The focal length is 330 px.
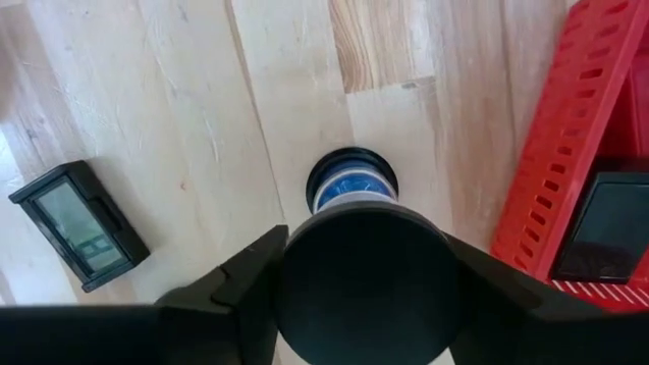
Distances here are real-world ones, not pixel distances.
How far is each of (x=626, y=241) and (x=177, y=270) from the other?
22.2cm

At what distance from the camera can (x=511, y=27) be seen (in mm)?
152

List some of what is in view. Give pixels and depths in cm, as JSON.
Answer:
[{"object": "large black cylinder", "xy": [366, 279], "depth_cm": 7.4}]

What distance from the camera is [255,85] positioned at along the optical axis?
16.2 centimetres

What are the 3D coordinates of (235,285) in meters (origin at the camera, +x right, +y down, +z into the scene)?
(-0.018, 0.021, 0.066)

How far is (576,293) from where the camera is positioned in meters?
0.157

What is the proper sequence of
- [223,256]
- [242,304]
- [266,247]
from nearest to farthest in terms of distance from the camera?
1. [242,304]
2. [266,247]
3. [223,256]

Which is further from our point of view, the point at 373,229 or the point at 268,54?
the point at 268,54

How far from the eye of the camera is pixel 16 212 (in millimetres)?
182

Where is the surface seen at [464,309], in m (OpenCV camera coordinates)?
(0.033, 0.030, 0.078)

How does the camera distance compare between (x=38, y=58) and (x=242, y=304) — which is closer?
(x=242, y=304)

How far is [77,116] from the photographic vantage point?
0.168 m

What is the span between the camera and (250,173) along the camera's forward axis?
172 mm

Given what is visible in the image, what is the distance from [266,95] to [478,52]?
4.03 inches

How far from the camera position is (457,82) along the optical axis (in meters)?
0.158

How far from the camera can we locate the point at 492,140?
0.164 meters

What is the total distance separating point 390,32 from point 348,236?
0.118 meters

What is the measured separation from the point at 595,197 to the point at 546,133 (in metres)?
0.034
